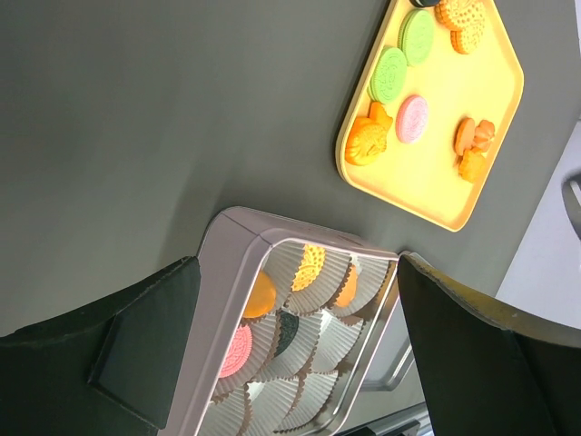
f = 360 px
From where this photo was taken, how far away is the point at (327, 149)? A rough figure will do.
28 cm

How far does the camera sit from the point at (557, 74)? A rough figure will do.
58 cm

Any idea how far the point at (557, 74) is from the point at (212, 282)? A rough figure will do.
66 cm

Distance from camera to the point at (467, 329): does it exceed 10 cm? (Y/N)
N

